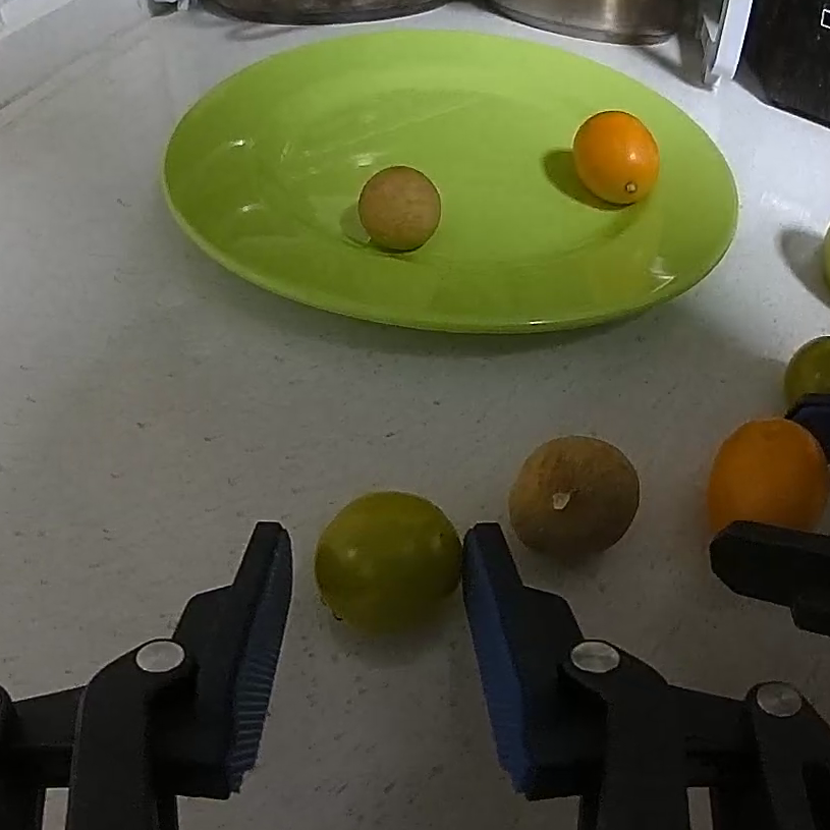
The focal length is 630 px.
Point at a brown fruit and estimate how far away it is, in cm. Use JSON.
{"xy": [572, 500], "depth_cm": 12.2}
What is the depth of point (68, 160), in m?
0.262
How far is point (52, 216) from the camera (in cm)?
23.2
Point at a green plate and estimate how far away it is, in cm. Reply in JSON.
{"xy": [272, 156], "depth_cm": 23.7}
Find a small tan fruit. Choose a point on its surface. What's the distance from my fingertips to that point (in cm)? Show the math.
Where the fingertips would meet: pixel (374, 543), depth: about 13.1 cm
Small tan fruit: pixel (396, 211), depth: about 18.6 cm
Forward = object depth - fingertip depth = 18.6 - 13.1 = 5.5 cm
Right of the fingertips: about 0.7 cm
Down from the fingertips: about -8.6 cm
Distance = sqrt(forward^2 + right^2 + down^2) = sqrt(5.5^2 + 0.7^2 + (-8.6)^2) = 10.2 cm
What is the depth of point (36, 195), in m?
0.245
